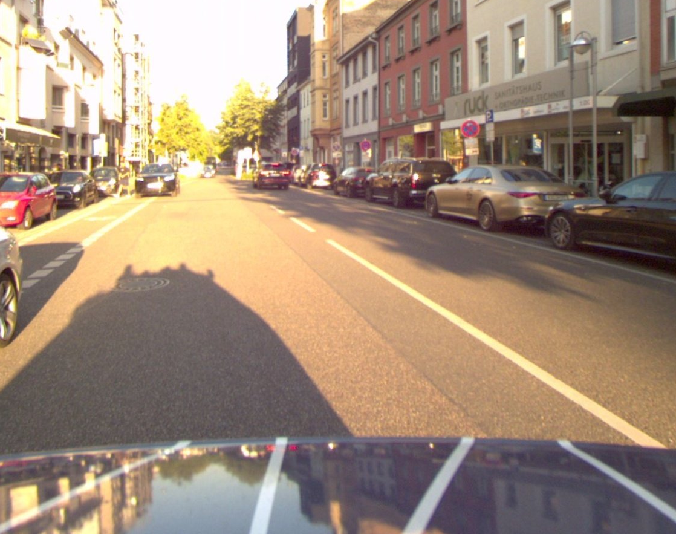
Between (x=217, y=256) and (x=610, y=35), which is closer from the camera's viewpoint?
(x=217, y=256)

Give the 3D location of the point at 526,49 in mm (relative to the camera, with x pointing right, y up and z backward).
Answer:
(6303, 7329, -18261)

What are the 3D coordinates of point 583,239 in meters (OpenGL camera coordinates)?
(3.93, 0.50, -9.48)

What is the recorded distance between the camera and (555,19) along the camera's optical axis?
1687 cm

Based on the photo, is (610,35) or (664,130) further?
(610,35)

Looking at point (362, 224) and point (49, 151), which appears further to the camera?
point (49, 151)

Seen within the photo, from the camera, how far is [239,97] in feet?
208

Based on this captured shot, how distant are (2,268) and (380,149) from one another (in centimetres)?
3086

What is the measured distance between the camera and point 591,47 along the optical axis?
12736 millimetres

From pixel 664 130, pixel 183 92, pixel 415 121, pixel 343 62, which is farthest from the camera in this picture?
pixel 183 92

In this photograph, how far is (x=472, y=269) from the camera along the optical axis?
28.4ft

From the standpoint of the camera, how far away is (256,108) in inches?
2181

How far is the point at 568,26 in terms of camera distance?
1692 cm

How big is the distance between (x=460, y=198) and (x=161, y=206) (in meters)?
11.8

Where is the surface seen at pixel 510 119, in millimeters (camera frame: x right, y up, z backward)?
(5336, 4639, -17285)

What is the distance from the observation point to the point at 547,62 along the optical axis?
17.3 m

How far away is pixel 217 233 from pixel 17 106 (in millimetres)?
18993

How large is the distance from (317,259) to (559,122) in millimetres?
10727

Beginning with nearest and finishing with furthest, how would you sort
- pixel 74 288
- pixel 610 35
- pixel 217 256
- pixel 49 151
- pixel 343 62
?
pixel 74 288 < pixel 217 256 < pixel 610 35 < pixel 49 151 < pixel 343 62

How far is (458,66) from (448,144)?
373cm

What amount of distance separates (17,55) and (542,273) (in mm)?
26387

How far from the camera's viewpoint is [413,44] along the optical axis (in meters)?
27.8

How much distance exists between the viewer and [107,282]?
7.66 m
